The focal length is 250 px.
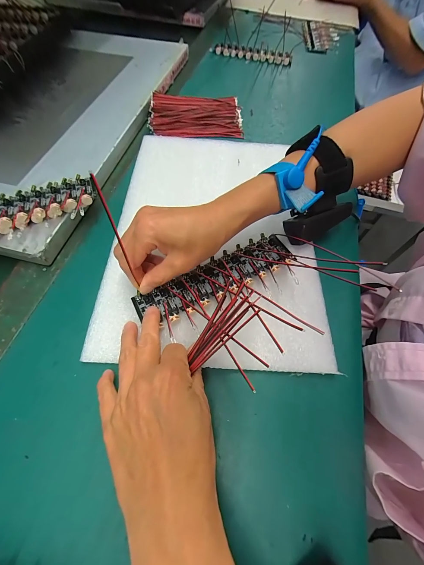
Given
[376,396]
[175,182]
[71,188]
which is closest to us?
[376,396]

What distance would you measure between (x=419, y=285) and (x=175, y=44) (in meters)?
0.609

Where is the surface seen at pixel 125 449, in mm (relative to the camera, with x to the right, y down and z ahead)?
(-49, 94, 141)

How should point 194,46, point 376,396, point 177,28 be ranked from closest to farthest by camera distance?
point 376,396
point 194,46
point 177,28

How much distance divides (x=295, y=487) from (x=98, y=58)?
720 millimetres

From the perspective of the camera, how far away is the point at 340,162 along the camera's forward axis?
0.690ft

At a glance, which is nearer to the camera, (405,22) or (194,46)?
(194,46)

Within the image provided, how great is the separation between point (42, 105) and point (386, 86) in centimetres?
103.2

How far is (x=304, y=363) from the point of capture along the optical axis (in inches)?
8.45

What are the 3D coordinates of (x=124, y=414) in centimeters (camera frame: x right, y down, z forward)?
(-5.3, 7.9, 15.0)

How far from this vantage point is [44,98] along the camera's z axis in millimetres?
390

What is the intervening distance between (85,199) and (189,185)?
124mm

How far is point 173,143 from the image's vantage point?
0.351 meters

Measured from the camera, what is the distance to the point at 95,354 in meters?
0.212

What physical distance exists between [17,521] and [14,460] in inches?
1.44

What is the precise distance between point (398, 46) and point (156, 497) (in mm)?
1229

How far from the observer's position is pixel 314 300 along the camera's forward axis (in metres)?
0.242

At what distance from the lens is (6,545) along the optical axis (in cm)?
15.1

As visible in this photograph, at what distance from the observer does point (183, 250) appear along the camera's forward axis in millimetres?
198

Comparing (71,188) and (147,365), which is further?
(71,188)

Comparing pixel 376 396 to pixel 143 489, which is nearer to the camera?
pixel 143 489

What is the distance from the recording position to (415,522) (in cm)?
17.1

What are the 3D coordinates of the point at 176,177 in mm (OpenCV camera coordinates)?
(-47, -138, 322)
